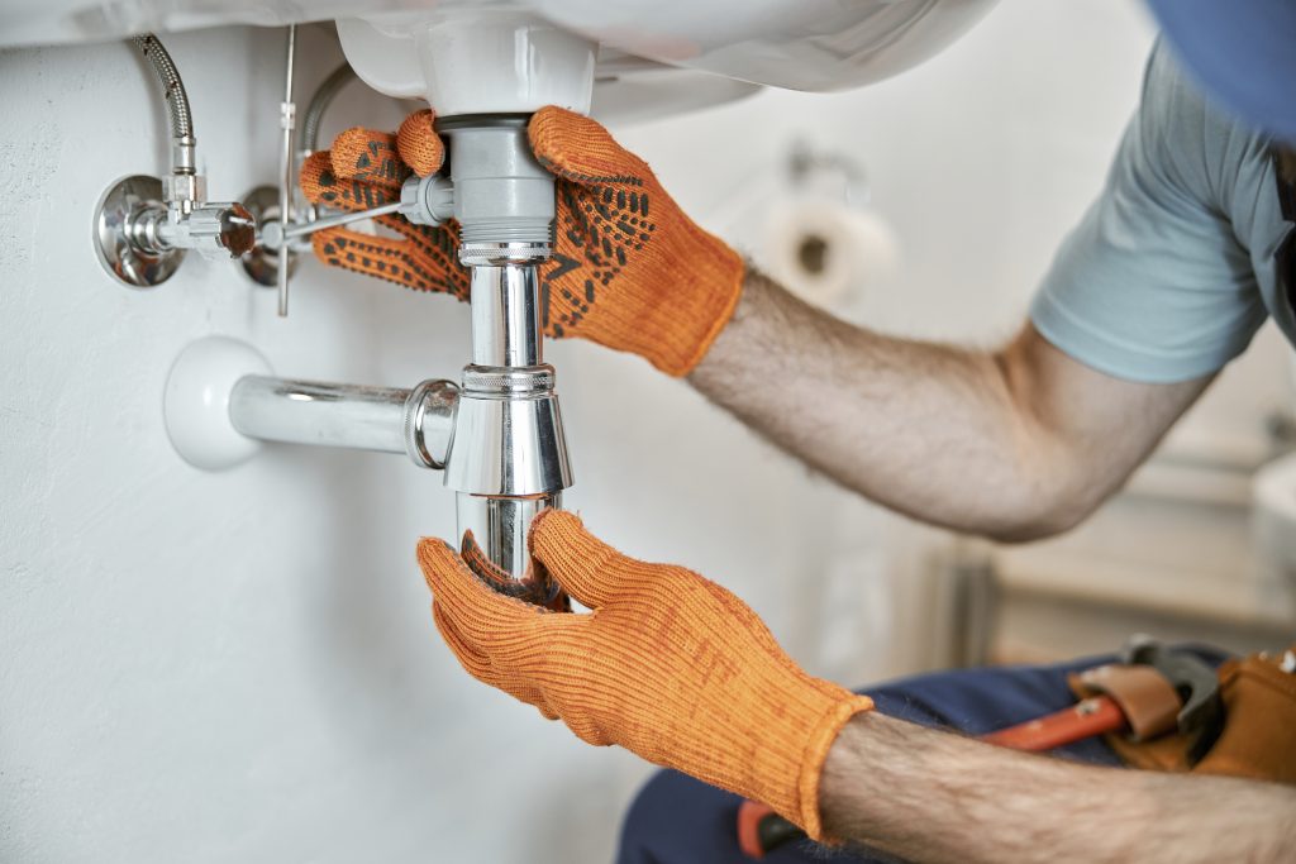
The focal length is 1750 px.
Q: From this vantage point, how far off is the orange work glove at <648, 666> (centimetres)? Tell me briefly.
A: I'd estimate 77.2 centimeters.
Q: What's the span of the chrome drain pipe at <503, 353> along its longest direction (centimetres)? Tell me briefly.
A: Around 21.6 centimeters, longest side.
Q: How wide is the horizontal chrome pipe at <348, 415>, so I know how far to open the claw (centimetres)? Tell me briefly.
A: 2.9 centimeters or so.
Q: Is the orange work glove at <648, 666> more than 20 centimeters in width?
A: nope
Q: Any idea how wide the metal rod at <286, 167> is (centimetres)? Tell me briefly.
A: 0.5 centimeters, roughly.
Q: What distance separates the glove cuff at <819, 758> from the camera (centimetres)? Tell me briefly.
A: 74.9 centimeters, roughly.
